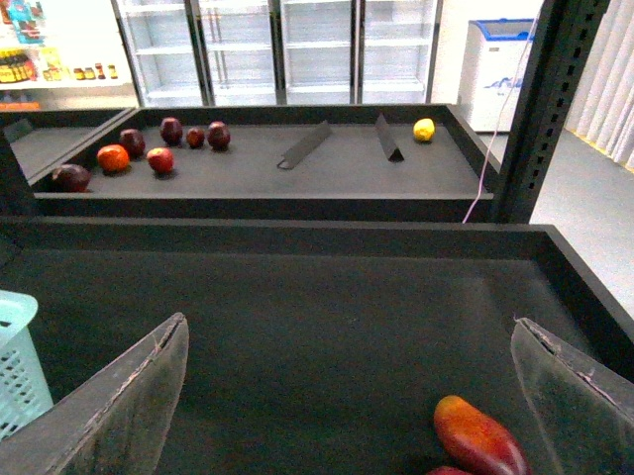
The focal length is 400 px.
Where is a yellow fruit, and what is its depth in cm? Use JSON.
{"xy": [424, 130], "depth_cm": 130.2}
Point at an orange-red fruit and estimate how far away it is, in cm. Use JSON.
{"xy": [478, 435], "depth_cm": 44.9}
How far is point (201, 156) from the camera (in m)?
1.261
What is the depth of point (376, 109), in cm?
147.1
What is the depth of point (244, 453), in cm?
48.1
